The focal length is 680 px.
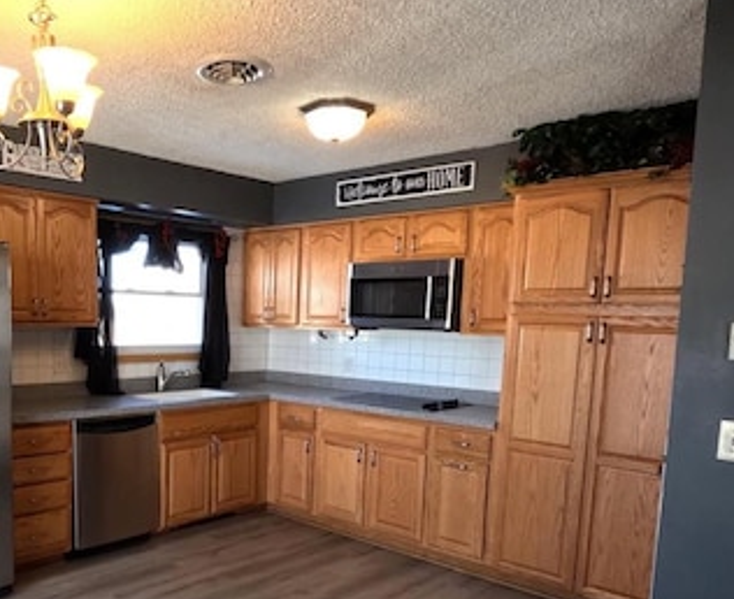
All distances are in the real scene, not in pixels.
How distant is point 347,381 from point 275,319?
72cm

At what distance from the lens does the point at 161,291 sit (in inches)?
188

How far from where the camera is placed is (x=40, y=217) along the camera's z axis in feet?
12.1

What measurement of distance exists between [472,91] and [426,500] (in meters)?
2.19

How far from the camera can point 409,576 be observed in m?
3.67

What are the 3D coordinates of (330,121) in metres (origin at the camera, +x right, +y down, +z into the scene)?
(-0.19, -0.77, 3.16)

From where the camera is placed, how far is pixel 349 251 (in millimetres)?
4658

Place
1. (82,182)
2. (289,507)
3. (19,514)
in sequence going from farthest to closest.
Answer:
(289,507) → (82,182) → (19,514)

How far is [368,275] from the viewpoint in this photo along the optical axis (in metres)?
4.49

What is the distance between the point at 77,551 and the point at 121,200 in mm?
2115

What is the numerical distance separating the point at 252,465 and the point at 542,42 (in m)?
3.10

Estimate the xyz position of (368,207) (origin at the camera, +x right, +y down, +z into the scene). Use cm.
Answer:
(-3, -57, 466)

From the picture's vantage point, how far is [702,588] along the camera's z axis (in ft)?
7.28

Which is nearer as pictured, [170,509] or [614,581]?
[614,581]

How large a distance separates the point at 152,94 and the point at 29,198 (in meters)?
1.14

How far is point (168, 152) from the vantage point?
13.6 ft

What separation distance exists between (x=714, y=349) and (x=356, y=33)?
1.56 m

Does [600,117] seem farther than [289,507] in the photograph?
No

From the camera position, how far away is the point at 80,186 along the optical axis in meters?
3.85

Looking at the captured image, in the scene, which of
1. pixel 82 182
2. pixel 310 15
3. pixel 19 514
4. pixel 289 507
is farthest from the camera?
pixel 289 507

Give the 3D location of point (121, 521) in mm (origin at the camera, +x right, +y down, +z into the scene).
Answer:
(-1442, 1304, 3660)

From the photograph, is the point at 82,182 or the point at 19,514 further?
the point at 82,182

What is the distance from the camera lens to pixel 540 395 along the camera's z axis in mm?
3592
